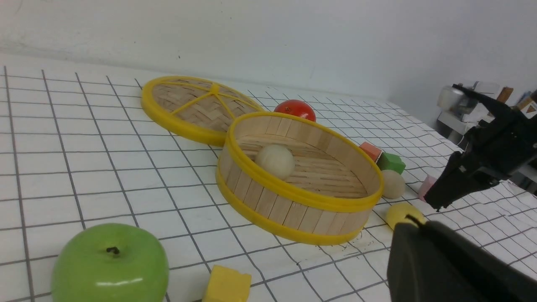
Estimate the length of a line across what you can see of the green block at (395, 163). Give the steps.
Physical size ~ 4.6 cm
Endpoints: (378, 159), (405, 166)
Apparent size = sqrt((405 - 378)**2 + (166 - 159)**2) = 28 px
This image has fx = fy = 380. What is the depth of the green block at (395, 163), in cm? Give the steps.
Distance from the camera = focal length * physical size / apparent size = 380 * 4.6 / 28 = 62.4 cm
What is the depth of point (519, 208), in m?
0.767
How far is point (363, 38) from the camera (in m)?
0.958
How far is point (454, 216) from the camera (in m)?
0.636
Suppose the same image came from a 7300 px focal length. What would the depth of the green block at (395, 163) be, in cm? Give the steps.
Distance from the camera = focal length * physical size / apparent size = 7300 * 4.6 / 28 = 1199.3 cm
